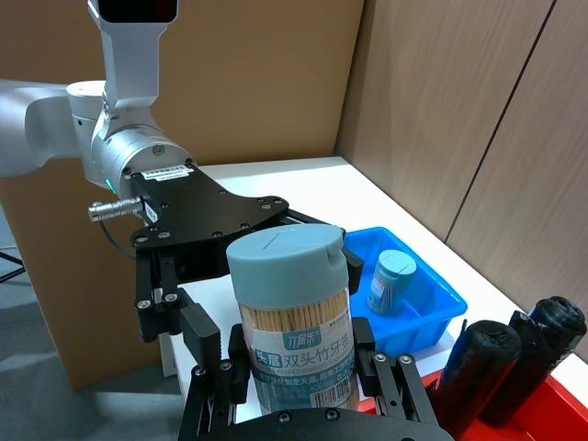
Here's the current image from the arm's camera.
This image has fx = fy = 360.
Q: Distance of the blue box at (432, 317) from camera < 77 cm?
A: Yes.
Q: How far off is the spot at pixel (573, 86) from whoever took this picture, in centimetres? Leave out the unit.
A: 44.7
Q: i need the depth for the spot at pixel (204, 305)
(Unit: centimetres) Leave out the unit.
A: 46.9
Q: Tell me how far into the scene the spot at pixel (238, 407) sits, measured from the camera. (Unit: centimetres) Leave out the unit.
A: 36.7
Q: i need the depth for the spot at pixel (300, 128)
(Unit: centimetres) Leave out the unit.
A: 85.2
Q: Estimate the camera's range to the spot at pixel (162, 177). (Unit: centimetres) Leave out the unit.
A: 22.8
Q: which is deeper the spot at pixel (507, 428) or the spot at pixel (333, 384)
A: spot at pixel (507, 428)
